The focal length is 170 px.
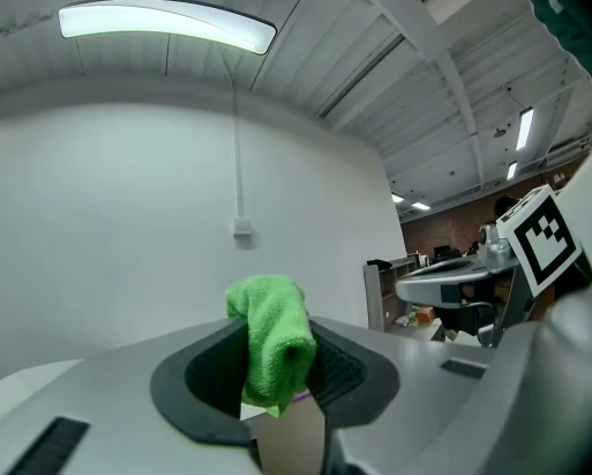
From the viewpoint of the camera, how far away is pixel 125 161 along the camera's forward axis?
0.579 metres

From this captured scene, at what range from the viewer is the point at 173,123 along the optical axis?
76.1 cm

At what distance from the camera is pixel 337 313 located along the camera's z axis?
112.9 cm

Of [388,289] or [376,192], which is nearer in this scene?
[388,289]

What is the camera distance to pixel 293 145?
1.260m

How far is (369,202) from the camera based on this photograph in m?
1.691

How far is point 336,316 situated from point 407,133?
2.486m

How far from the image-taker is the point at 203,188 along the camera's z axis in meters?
0.803

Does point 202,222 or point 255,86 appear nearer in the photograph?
point 202,222

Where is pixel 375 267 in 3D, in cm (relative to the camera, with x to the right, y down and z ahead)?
(61.0, 22.8, 129.1)

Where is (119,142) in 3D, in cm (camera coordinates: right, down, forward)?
(-91.2, -50.7, 56.4)

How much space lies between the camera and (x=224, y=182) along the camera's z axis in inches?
34.54

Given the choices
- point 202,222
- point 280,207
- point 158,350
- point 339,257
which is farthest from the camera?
point 339,257

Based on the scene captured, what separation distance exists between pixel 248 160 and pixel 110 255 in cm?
90.9

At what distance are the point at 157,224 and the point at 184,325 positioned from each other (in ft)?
1.554

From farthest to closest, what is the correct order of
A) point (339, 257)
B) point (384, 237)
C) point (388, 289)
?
point (384, 237) → point (388, 289) → point (339, 257)

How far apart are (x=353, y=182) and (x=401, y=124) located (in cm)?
121.1

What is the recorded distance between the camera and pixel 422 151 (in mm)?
2460

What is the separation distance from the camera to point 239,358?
8.8cm

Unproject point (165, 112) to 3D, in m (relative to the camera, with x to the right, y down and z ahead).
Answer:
(-0.772, -0.774, 0.737)

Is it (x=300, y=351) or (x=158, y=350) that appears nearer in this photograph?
(x=158, y=350)

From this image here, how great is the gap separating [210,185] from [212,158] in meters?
0.179

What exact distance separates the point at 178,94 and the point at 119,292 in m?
1.269
